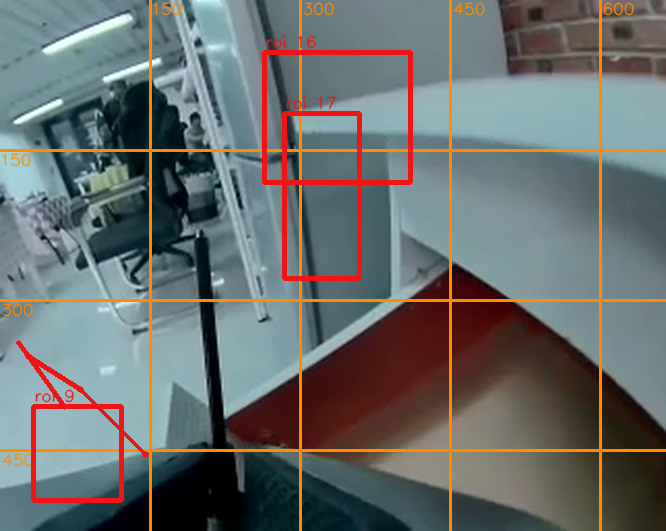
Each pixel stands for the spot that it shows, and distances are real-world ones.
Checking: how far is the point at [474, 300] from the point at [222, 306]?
125.2 centimetres.

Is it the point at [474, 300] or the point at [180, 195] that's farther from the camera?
The point at [180, 195].

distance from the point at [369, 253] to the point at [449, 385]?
37.2 centimetres.

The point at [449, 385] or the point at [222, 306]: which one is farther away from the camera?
The point at [222, 306].

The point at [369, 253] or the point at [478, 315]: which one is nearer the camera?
The point at [478, 315].

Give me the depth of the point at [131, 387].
90.4 centimetres.

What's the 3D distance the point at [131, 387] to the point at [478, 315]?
111.5 centimetres.

